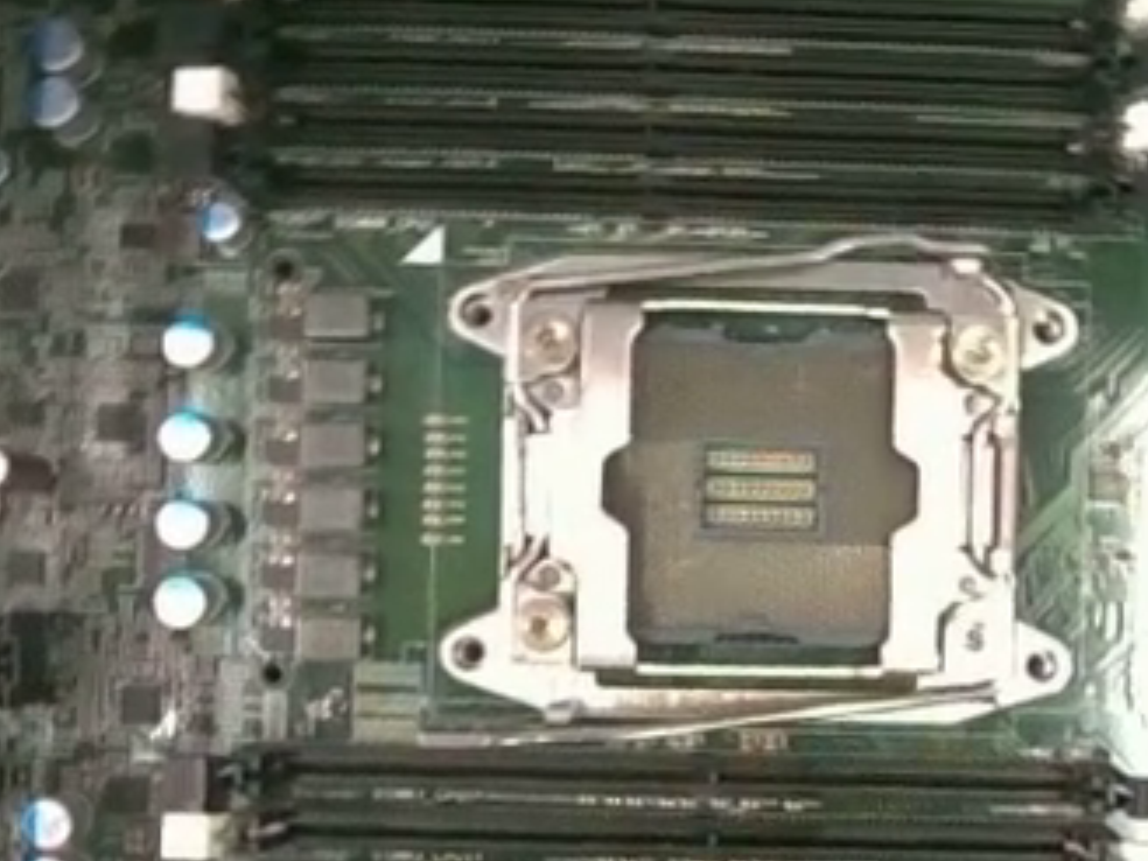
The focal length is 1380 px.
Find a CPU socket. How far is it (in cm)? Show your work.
Position in the image: (761, 449)
Edges: (502, 479), (1016, 479)
Apparent span = 1016 - 502 = 514 px
True span ≈ 8.4 cm
Distance = focal length * true span / apparent span = 1380 * 8.4 / 514 = 22.6 cm
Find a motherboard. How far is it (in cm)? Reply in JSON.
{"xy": [635, 495], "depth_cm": 22.6}
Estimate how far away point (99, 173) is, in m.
0.227
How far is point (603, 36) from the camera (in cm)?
22.8
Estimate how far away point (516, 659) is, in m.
0.226
